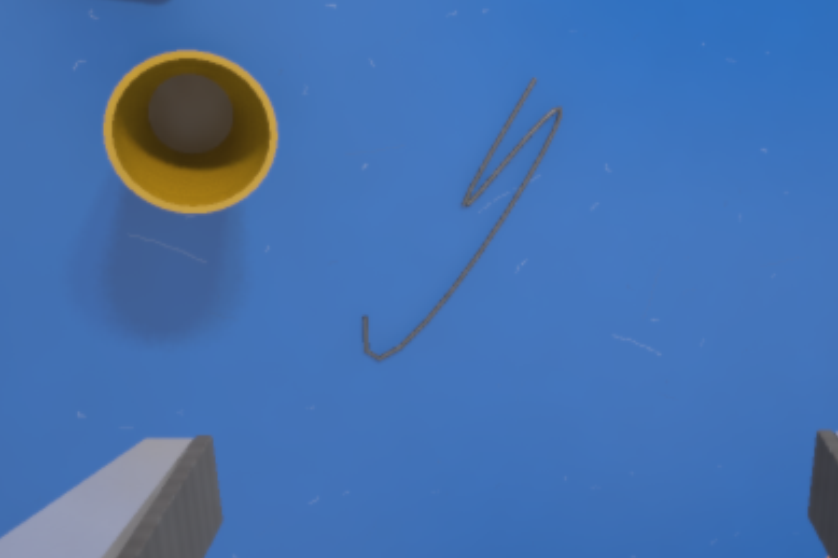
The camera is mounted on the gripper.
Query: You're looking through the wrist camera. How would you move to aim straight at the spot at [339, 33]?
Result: 9.3cm left, 3.3cm up.
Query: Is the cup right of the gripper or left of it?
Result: Left.
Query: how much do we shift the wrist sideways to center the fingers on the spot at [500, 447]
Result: 0.8cm left.
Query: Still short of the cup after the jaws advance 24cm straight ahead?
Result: Yes.
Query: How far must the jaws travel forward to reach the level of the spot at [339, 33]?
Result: Roughly 36.5cm.
